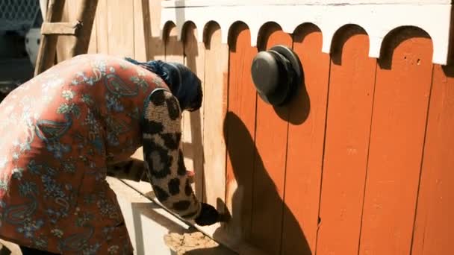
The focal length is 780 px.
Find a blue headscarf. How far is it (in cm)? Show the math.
Position in the image: (177, 81)
Endpoints: (125, 57), (201, 101)
Apparent size = √((201 − 125)² + (101 − 57)²) = 88 px
Actual size ≈ 37.2 cm
Depth = focal length × actual size ÷ apparent size = 780 × 37.2 ÷ 88 = 329.7 cm
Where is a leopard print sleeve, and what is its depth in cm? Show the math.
Position in the image: (166, 154)
Endpoints: (154, 92), (180, 215)
Apparent size = √((180 − 154)² + (215 − 92)²) = 126 px
Actual size ≈ 51.4 cm
Depth = focal length × actual size ÷ apparent size = 780 × 51.4 ÷ 126 = 318.2 cm
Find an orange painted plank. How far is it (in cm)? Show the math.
Position in the image: (240, 133)
Endpoints: (239, 238), (242, 24)
Apparent size = √((242 − 239)² + (238 − 24)²) = 214 px
Actual size ≈ 97.1 cm
Depth = focal length × actual size ÷ apparent size = 780 × 97.1 ÷ 214 = 353.9 cm
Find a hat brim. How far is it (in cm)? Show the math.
Position in the image: (288, 87)
Endpoints: (278, 105), (292, 51)
Apparent size = √((292 − 278)² + (105 − 51)²) = 56 px
Actual size ≈ 22.5 cm
Depth = focal length × actual size ÷ apparent size = 780 × 22.5 ÷ 56 = 313.4 cm
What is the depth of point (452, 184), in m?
2.65
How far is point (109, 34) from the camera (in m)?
4.62
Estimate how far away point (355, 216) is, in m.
3.00
